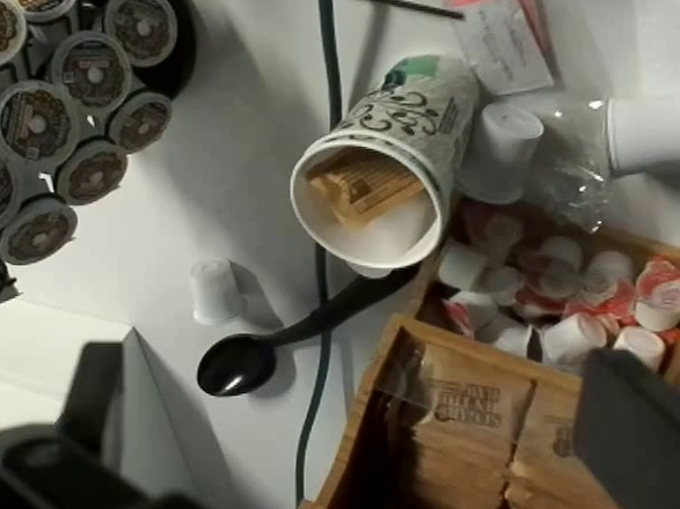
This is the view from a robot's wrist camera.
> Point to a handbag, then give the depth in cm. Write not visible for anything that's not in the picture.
not visible
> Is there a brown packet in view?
yes
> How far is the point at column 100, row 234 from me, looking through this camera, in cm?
78.9 centimetres
